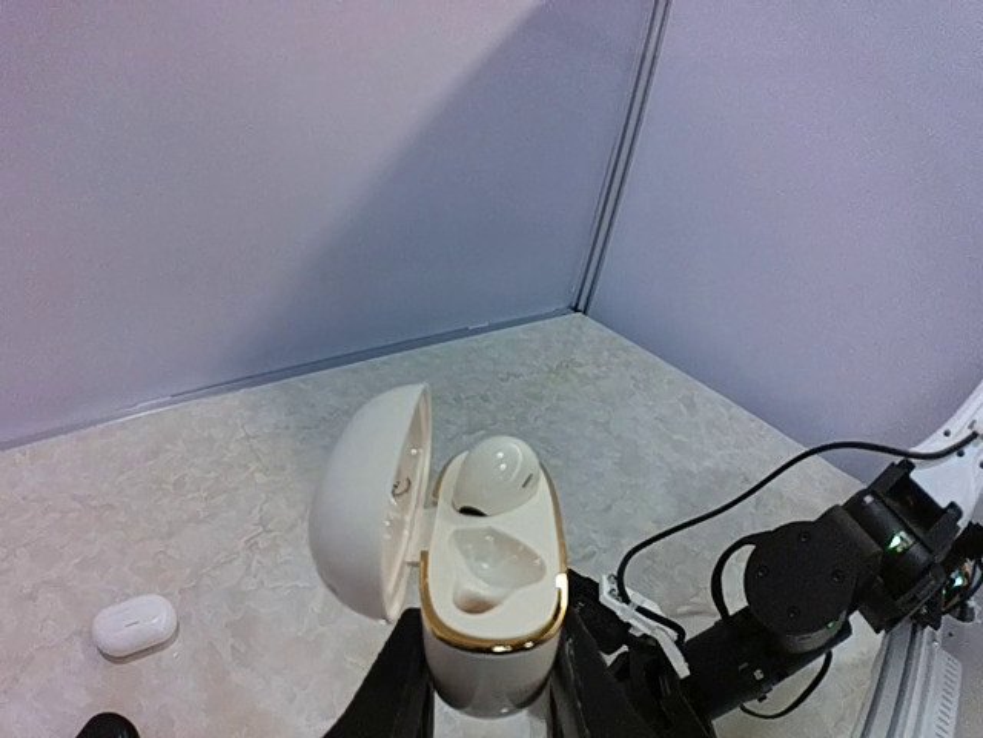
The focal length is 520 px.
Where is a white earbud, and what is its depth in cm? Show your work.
Position in the image: (499, 475)
Edge pixels: (461, 469), (537, 484)
Size in pixels = sqrt((537 - 461)^2 + (484 - 469)^2) = 77 px
Physical size: about 1.4 cm
Distance from the camera = focal length * physical size / size in pixels = 520 * 1.4 / 77 = 9.5 cm
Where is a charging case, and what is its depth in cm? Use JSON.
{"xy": [493, 572], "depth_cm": 7.4}
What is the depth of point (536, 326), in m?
0.903
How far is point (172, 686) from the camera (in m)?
0.265
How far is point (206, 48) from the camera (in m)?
0.394
